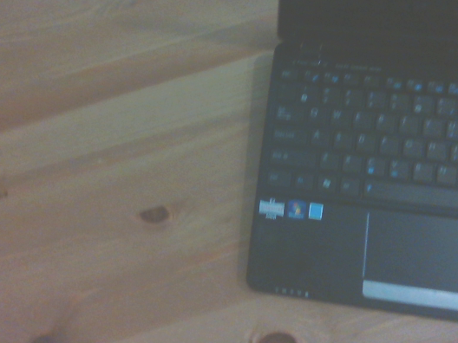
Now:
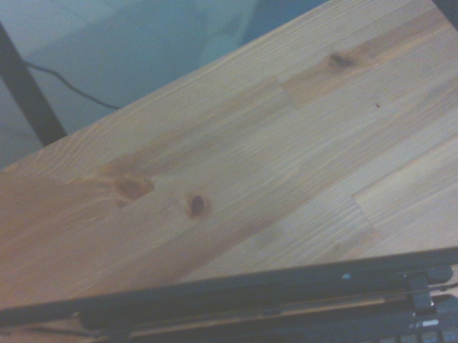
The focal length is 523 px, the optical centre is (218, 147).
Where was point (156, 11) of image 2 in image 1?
out of view
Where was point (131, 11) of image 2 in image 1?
out of view
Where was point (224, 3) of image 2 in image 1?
out of view
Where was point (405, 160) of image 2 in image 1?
out of view
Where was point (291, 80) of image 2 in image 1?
out of view
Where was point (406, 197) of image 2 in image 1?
out of view
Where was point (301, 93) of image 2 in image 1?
out of view
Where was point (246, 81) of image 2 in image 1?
out of view
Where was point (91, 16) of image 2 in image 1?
out of view
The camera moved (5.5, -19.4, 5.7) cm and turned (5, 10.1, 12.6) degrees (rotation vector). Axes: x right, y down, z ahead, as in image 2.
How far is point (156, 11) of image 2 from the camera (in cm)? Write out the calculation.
Match in image 1: out of view, so can't triangulate
Depth: about 87.4 cm
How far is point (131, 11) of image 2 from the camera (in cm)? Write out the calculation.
Match in image 1: out of view, so can't triangulate
Depth: about 83.8 cm
